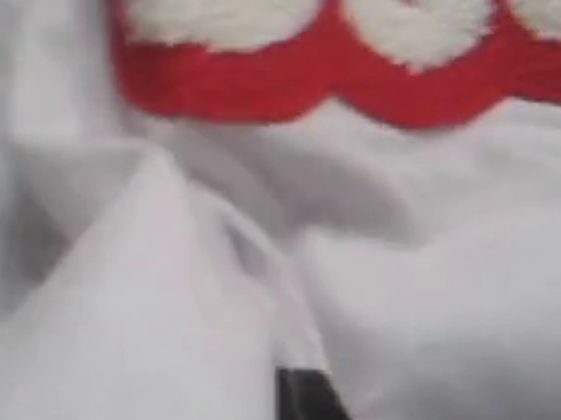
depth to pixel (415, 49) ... 17.5 cm
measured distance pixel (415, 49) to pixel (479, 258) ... 3.9 cm
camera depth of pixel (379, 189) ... 16.4 cm
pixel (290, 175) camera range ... 16.7 cm
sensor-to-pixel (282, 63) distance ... 17.0 cm
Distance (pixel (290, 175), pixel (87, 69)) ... 4.3 cm
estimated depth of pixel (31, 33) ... 18.0 cm
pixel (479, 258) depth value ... 16.1 cm
